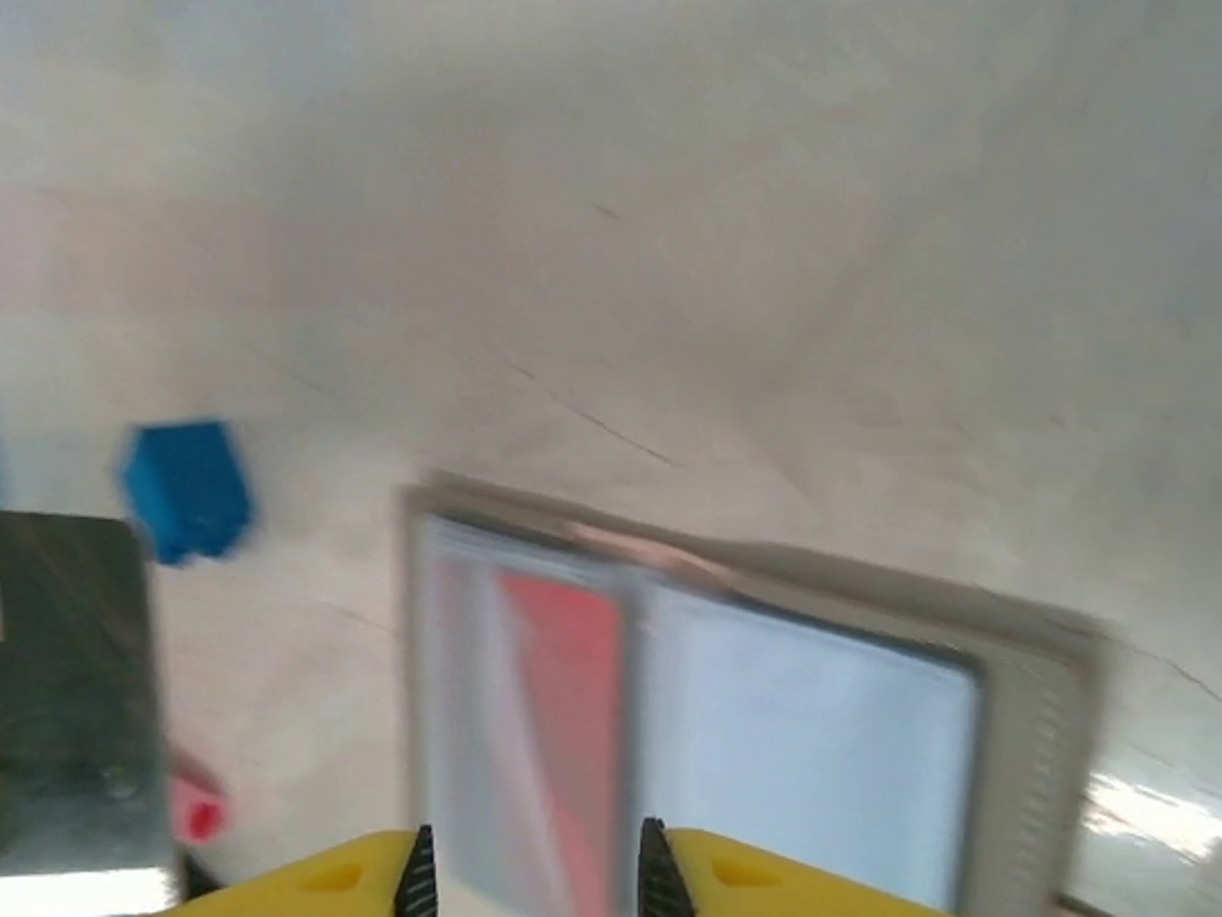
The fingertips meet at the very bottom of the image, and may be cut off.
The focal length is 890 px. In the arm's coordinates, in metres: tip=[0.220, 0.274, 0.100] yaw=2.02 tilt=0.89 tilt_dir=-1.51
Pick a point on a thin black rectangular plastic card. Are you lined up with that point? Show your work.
Thin black rectangular plastic card: pixel (12, 686)
Where the gripper would land if lowered vertically: (886, 707)
Error right in the picture ≈ -0.049 m
Error up in the picture ≈ 0.018 m
Picture right, in the arm's axes = (cos(yaw), sin(yaw)) = (cos(2.02), sin(2.02)) = (-0.434, 0.901)
Picture up, in the arm's axes = (-sin(yaw), cos(yaw)) = (-0.901, -0.434)
Move = error right × picture right + error up × picture up = -0.049 × (-0.434, 0.901) + 0.018 × (-0.901, -0.434) = (0.005, -0.052) m
New position = tip + move = (0.220, 0.274) + (0.005, -0.052) = (0.225, 0.222) m
Distance to move = √(0.005² + (-0.052)²) = 0.052 m
Lined up (within 0.02 m)? 0.052 ≥ 0.02, so no
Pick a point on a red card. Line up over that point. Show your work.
Red card: pixel (567, 695)
Where the gripper would land if lowered vertically: (886, 707)
Error right in the picture ≈ -0.071 m
Error up in the picture ≈ -0.014 m
Picture right, in the arm's axes = (cos(yaw), sin(yaw)) = (cos(2.02), sin(2.02)) = (-0.434, 0.901)
Picture up, in the arm's axes = (-sin(yaw), cos(yaw)) = (-0.901, -0.434)
Move = error right × picture right + error up × picture up = -0.071 × (-0.434, 0.901) + (-0.014) × (-0.901, -0.434) = (0.043, -0.058) m
New position = tip + move = (0.220, 0.274) + (0.043, -0.058) = (0.263, 0.216) m
Distance to move = √(0.043² + (-0.058)²) = 0.072 m
Already lined up (within 0.02 m)? 0.072 ≥ 0.02, so no
